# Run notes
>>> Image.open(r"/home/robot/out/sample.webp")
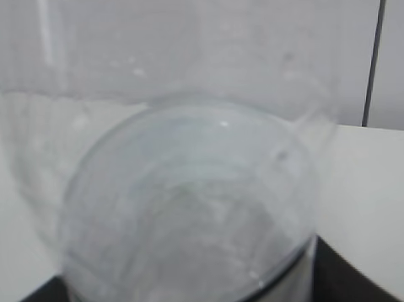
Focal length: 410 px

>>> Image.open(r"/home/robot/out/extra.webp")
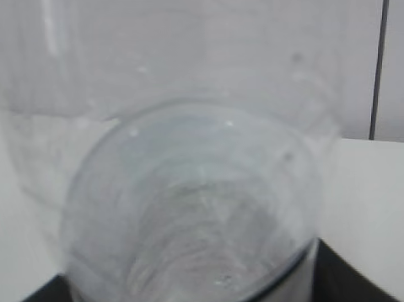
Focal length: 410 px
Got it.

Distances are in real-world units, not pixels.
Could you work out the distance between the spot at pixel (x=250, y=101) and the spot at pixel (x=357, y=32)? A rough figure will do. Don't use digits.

nine centimetres

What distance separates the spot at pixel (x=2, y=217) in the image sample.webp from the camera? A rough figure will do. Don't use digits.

twenty-nine centimetres

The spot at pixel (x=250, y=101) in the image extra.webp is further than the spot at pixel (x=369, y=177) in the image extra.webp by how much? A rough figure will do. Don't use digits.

five centimetres

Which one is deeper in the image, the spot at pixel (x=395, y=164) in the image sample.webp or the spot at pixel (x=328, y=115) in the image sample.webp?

the spot at pixel (x=328, y=115) in the image sample.webp

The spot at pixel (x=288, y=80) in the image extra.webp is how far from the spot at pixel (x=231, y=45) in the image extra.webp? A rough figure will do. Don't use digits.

five centimetres

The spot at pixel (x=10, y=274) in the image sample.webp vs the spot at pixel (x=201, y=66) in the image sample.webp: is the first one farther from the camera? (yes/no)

no

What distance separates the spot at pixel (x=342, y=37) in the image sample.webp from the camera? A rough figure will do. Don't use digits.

thirty-two centimetres

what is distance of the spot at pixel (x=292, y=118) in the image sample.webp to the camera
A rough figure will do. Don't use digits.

thirty-three centimetres

